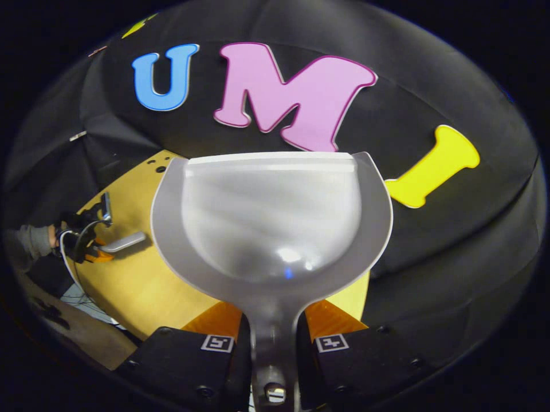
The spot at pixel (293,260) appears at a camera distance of 15.3 cm.
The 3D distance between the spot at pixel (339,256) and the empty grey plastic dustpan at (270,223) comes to 7.0 cm.
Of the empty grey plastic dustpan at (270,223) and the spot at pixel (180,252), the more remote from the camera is the empty grey plastic dustpan at (270,223).
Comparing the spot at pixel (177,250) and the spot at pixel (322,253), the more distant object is the spot at pixel (322,253).
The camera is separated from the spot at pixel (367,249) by 12.8 cm.
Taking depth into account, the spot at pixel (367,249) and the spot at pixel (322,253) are 4.1 cm apart.
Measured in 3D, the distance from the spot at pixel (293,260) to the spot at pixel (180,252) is 9.6 cm.
